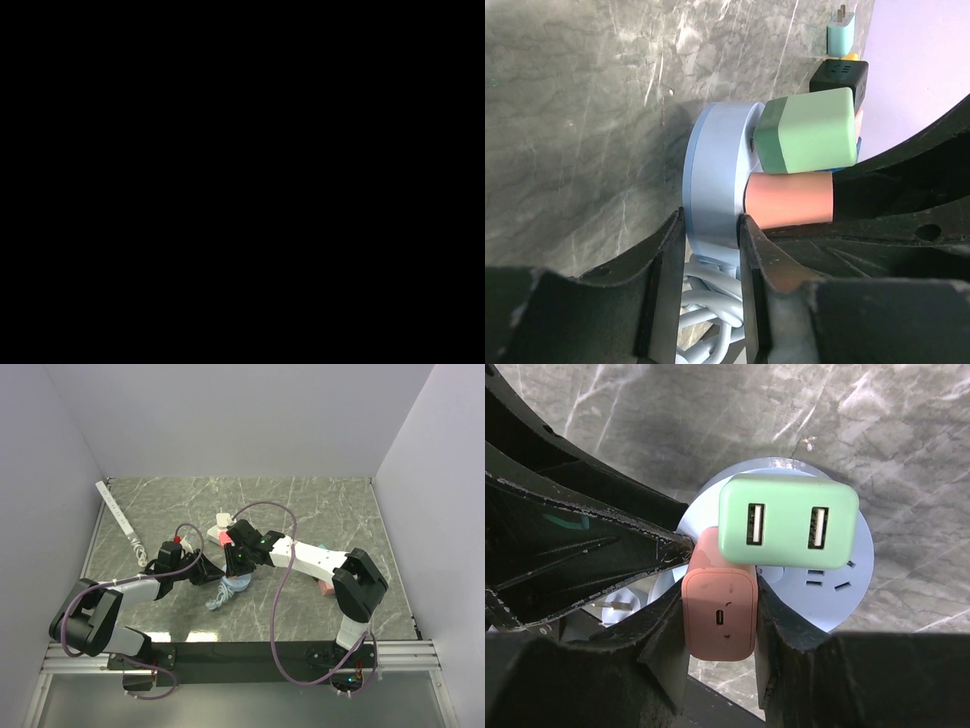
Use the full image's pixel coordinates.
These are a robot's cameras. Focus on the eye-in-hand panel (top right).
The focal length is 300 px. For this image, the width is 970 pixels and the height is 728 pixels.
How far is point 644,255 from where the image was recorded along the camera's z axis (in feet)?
0.290

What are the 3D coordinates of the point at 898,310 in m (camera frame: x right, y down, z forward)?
(0.018, 0.013, 0.031)

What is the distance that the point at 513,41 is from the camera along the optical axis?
4.30 inches

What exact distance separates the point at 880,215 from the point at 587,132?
0.538ft

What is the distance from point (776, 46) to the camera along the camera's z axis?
0.284 metres

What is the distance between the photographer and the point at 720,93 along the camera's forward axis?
8.96 inches

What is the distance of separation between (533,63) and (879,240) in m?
0.157

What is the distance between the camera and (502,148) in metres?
0.115

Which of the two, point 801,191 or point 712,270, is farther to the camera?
point 712,270

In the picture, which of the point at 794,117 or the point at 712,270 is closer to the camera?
the point at 794,117

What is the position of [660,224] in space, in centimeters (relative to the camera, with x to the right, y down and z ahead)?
(-4.6, 2.8, 20.9)

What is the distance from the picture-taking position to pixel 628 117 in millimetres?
162

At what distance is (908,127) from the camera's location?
642mm

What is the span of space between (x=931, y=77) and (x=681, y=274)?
68.8cm

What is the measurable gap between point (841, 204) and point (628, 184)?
124mm

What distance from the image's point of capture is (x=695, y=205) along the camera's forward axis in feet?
0.480

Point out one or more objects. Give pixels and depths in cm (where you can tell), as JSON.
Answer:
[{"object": "coiled blue cord", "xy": [709, 315]}, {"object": "teal plug", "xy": [840, 32], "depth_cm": 38.3}, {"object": "black adapter", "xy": [841, 79], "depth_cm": 37.1}, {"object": "green plug", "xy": [807, 130], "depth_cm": 13.3}, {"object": "round light-blue disc", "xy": [712, 178], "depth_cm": 14.2}]

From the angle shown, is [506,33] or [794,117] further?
[794,117]
